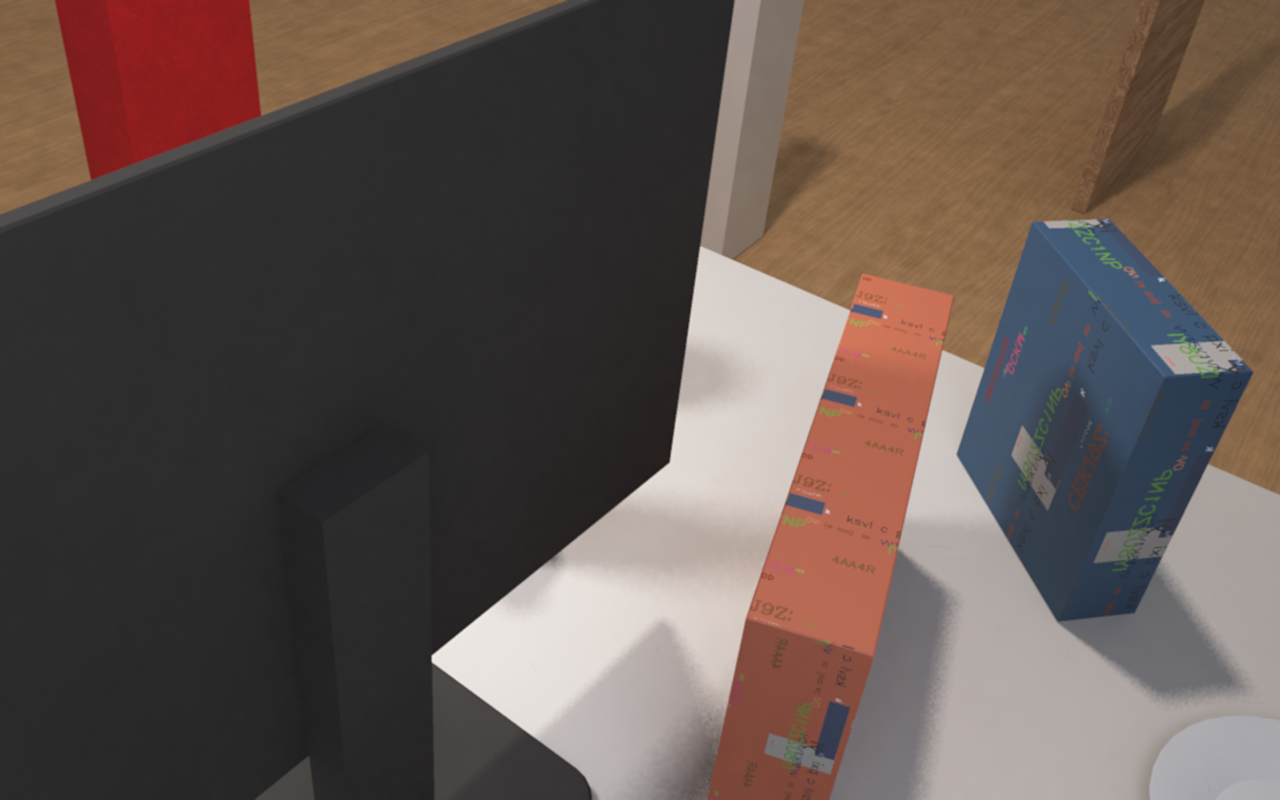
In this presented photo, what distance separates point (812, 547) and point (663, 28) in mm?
244

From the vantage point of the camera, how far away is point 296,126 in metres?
0.411

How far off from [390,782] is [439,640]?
2.84 inches

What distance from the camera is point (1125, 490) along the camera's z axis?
778mm

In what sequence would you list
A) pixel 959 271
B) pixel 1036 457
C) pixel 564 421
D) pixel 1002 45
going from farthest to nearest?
pixel 1002 45, pixel 959 271, pixel 1036 457, pixel 564 421

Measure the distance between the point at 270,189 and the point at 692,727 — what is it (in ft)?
1.506

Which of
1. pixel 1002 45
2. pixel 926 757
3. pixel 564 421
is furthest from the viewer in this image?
pixel 1002 45

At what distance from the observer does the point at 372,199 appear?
455 mm

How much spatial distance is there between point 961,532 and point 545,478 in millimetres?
384

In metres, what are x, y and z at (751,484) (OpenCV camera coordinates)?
(0.082, 0.062, 0.932)

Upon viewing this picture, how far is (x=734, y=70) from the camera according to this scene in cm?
226.9

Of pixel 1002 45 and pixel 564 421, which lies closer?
pixel 564 421

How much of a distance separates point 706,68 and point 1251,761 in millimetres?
530

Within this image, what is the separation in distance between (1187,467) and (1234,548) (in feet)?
0.623

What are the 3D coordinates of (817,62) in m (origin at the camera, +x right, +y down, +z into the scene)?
(0.470, -0.894, 3.360)

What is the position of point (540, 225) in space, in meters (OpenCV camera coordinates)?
(-0.043, -0.075, 0.548)

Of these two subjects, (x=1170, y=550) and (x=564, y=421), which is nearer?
(x=564, y=421)

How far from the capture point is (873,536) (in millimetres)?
600

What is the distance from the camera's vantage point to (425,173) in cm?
47.2

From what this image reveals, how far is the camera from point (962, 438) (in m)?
0.968

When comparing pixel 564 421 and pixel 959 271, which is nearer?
pixel 564 421

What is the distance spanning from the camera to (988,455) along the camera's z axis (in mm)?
929

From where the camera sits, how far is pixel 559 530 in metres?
0.694
